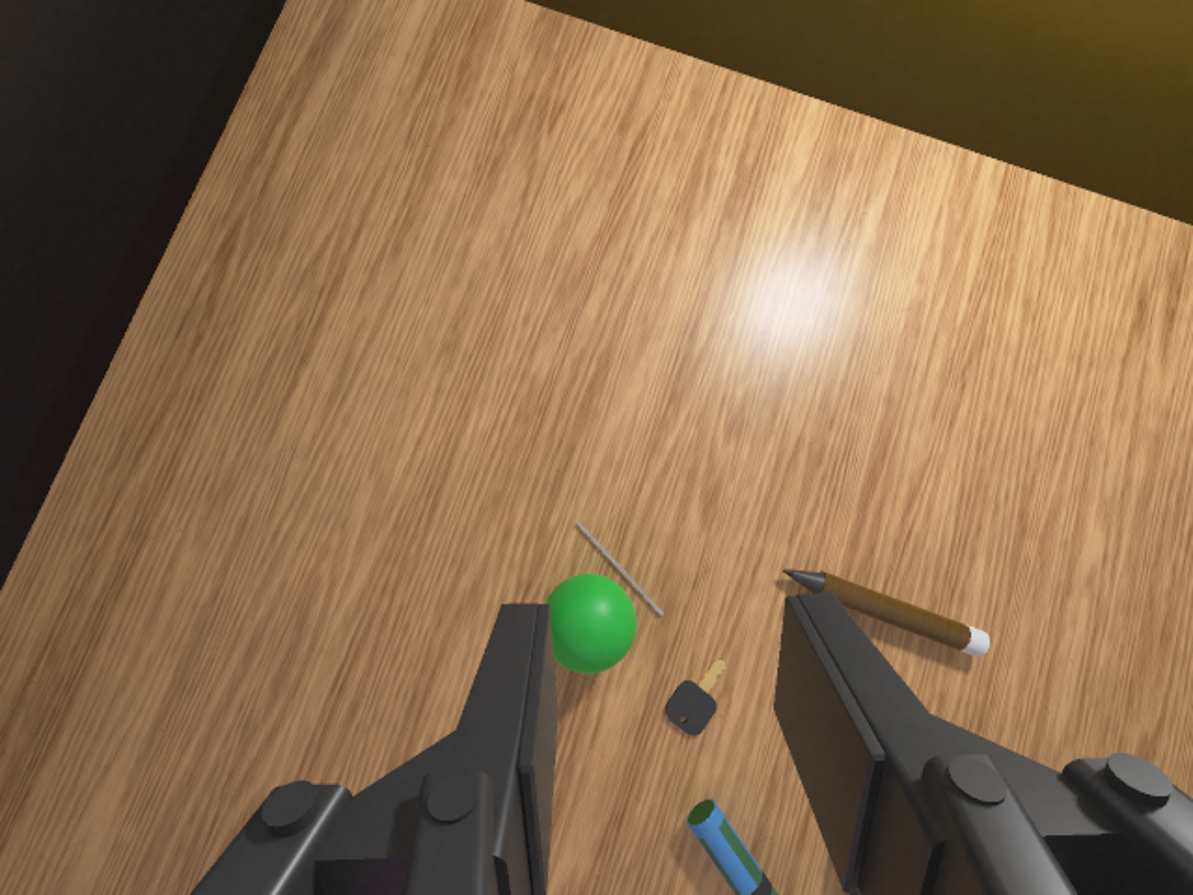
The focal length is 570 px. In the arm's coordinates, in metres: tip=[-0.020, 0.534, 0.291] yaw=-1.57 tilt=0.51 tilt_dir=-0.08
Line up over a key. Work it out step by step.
Key: pixel (694, 702)
Going straight down, the gripper lands at: (594, 558)
Error right in the picture ≈ 0.061 m
Error up in the picture ≈ -0.090 m
Picture right, in the arm's axes = (cos(yaw), sin(yaw)) = (cos(-1.57), sin(-1.57)) = (0.001, -1.000)
Picture up, in the arm's axes = (-sin(yaw), cos(yaw)) = (1.000, 0.001)
Move = error right · picture right + error up · picture up = 0.061 · (0.001, -1.000) + (-0.090) · (1.000, 0.001) = (-0.090, -0.061) m
Goal = tip + move = (-0.020, 0.534) + (-0.090, -0.061) = (-0.110, 0.473) m
Distance to move = √((-0.090)² + (-0.061)²) = 0.109 m
Already lined up (within 0.02 m)? 0.109 ≥ 0.02, so no
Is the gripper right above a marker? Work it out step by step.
Marker: pixel (895, 612)
Going straight down, the gripper lands at: (594, 558)
Error right in the picture ≈ 0.188 m
Error up in the picture ≈ -0.038 m
Picture right, in the arm's axes = (cos(yaw), sin(yaw)) = (cos(-1.57), sin(-1.57)) = (0.001, -1.000)
Picture up, in the arm's axes = (-sin(yaw), cos(yaw)) = (1.000, 0.001)
Move = error right · picture right + error up · picture up = 0.188 · (0.001, -1.000) + (-0.038) · (1.000, 0.001) = (-0.038, -0.188) m
Goal = tip + move = (-0.020, 0.534) + (-0.038, -0.188) = (-0.058, 0.346) m
Distance to move = √((-0.038)² + (-0.188)²) = 0.192 m
Lined up (within 0.02 m)? 0.192 ≥ 0.02, so no
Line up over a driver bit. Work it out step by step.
Driver bit: pixel (619, 569)
Going straight down, the gripper lands at: (594, 558)
Error right in the picture ≈ 0.016 m
Error up in the picture ≈ -0.007 m
Picture right, in the arm's axes = (cos(yaw), sin(yaw)) = (cos(-1.57), sin(-1.57)) = (0.001, -1.000)
Picture up, in the arm's axes = (-sin(yaw), cos(yaw)) = (1.000, 0.001)
Move = error right · picture right + error up · picture up = 0.016 · (0.001, -1.000) + (-0.007) · (1.000, 0.001) = (-0.007, -0.016) m
Goal = tip + move = (-0.020, 0.534) + (-0.007, -0.016) = (-0.027, 0.518) m
Distance to move = √((-0.007)² + (-0.016)²) = 0.017 m
Already lined up (within 0.02 m)? 0.017 < 0.02, so yes
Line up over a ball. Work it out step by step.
Ball: pixel (591, 623)
Going straight down, the gripper lands at: (594, 558)
Error right in the picture ≈ -0.004 m
Error up in the picture ≈ -0.032 m
Picture right, in the arm's axes = (cos(yaw), sin(yaw)) = (cos(-1.57), sin(-1.57)) = (0.001, -1.000)
Picture up, in the arm's axes = (-sin(yaw), cos(yaw)) = (1.000, 0.001)
Move = error right · picture right + error up · picture up = -0.004 · (0.001, -1.000) + (-0.032) · (1.000, 0.001) = (-0.032, 0.004) m
Goal = tip + move = (-0.020, 0.534) + (-0.032, 0.004) = (-0.052, 0.538) m
Distance to move = √((-0.032)² + 0.004²) = 0.032 m
Already lined up (within 0.02 m)? 0.032 ≥ 0.02, so no
